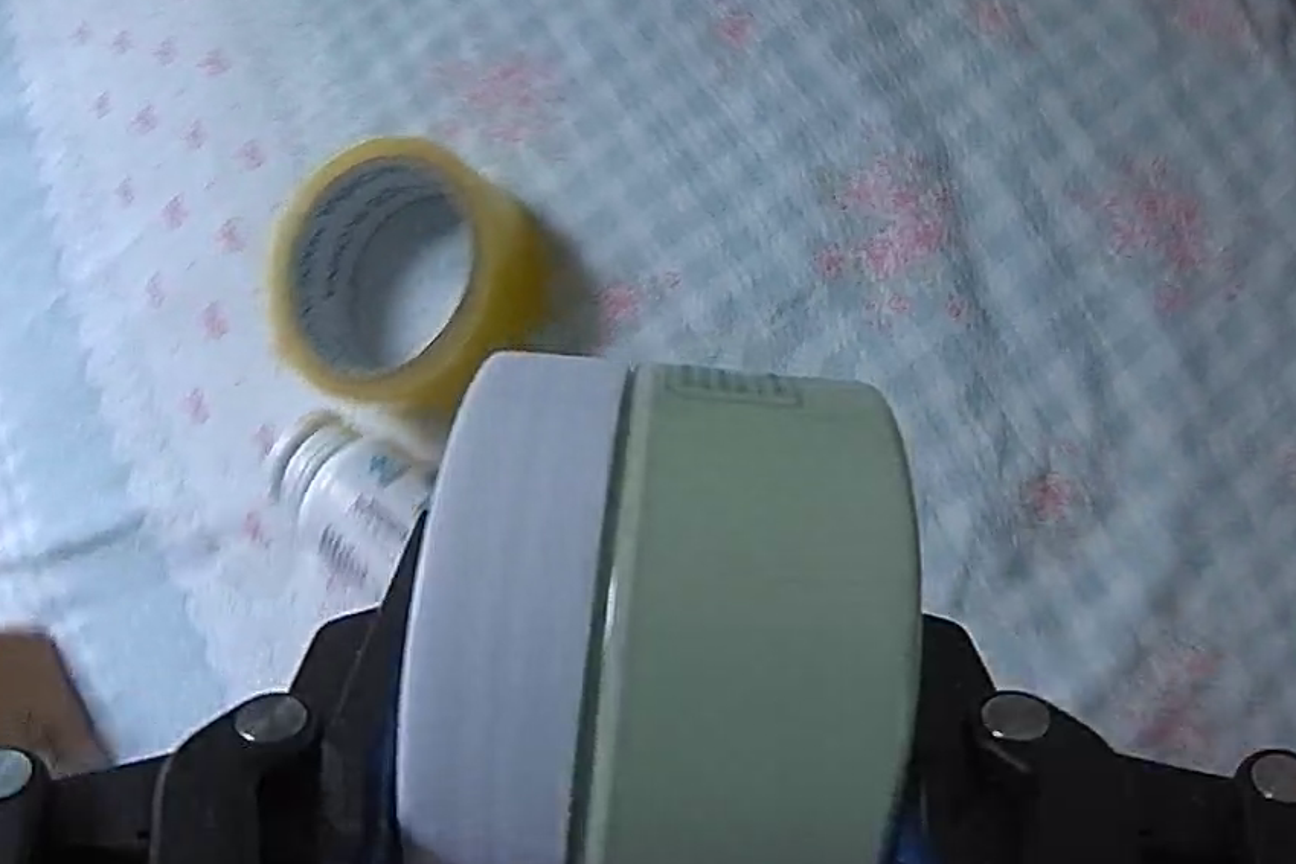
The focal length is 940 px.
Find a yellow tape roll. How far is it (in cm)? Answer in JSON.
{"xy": [381, 200], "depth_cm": 36.7}
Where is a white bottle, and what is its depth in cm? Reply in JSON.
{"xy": [356, 496], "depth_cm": 31.6}
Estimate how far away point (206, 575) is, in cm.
37.2
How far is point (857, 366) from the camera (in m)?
0.32
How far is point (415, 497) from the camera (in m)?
0.31
